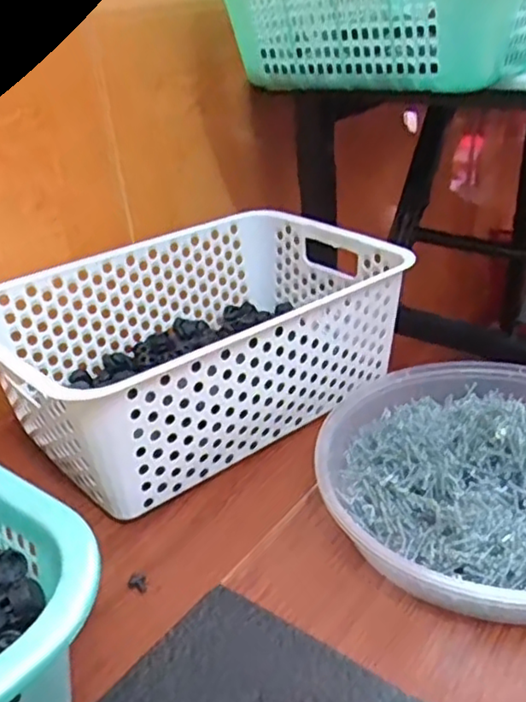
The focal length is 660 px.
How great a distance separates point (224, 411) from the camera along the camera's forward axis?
0.441 meters

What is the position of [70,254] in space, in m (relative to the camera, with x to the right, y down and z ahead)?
(-0.168, -0.084, 0.593)

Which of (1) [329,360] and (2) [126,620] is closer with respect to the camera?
(2) [126,620]

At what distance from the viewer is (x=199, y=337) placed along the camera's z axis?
57.7 centimetres

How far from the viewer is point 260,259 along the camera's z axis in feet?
2.130

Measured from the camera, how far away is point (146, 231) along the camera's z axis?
0.664 m

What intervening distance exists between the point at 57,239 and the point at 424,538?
1.293ft

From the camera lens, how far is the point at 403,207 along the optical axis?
0.727 metres

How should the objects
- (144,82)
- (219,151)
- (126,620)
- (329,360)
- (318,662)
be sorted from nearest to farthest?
(318,662)
(126,620)
(329,360)
(144,82)
(219,151)

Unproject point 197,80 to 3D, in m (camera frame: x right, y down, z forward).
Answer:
(-0.061, -0.256, 0.655)

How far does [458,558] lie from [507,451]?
0.313 ft

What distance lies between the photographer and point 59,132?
0.552 m

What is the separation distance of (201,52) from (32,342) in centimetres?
31.8

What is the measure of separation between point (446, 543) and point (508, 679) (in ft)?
0.261

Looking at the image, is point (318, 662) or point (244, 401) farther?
point (244, 401)

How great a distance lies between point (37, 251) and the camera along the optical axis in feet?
1.862

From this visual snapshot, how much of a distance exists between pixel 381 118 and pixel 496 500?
2.794ft

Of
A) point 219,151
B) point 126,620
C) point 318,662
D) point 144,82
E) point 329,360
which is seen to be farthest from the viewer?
point 219,151

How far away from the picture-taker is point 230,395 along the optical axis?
43.9 centimetres

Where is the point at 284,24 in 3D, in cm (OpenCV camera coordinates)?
(1.8, -26.1, 55.3)

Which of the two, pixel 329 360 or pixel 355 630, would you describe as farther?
pixel 329 360

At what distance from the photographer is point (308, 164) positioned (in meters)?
0.727

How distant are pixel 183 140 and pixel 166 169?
0.034 m
